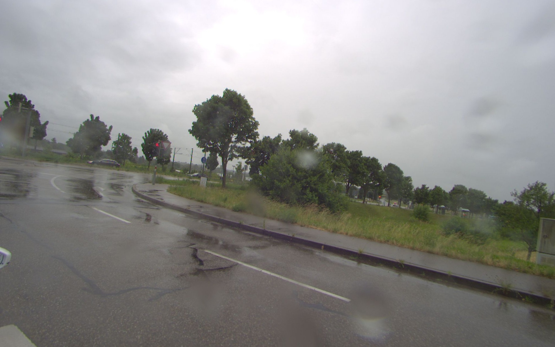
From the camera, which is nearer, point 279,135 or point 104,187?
point 104,187

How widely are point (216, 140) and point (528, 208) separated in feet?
111

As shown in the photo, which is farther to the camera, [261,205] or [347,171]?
[347,171]

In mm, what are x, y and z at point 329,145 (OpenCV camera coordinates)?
(8761, -5996, 49678)

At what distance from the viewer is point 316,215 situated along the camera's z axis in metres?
12.6

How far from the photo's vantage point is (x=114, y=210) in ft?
30.1

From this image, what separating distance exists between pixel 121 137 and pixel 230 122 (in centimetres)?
5494

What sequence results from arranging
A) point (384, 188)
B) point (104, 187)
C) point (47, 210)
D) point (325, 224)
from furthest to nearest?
point (384, 188), point (104, 187), point (325, 224), point (47, 210)

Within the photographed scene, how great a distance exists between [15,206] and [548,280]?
1353cm

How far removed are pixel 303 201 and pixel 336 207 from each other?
3.22 meters

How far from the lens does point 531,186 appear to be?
100 ft

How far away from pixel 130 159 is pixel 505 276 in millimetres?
78801

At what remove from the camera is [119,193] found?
1477cm

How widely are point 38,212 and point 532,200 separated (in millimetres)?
38780

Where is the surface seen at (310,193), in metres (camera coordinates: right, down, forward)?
(2.49, 0.87, 22.32)

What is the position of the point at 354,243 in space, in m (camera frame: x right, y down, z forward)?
(2.29, 1.79, 8.59)

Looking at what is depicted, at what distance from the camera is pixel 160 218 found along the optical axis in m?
9.01

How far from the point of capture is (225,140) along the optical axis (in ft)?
87.5

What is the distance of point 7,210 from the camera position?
672 cm

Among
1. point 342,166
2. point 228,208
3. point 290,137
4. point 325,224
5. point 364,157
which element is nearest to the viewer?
point 325,224

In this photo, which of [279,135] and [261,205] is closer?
[261,205]

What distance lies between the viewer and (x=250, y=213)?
39.3ft

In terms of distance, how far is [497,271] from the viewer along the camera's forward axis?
7217 millimetres
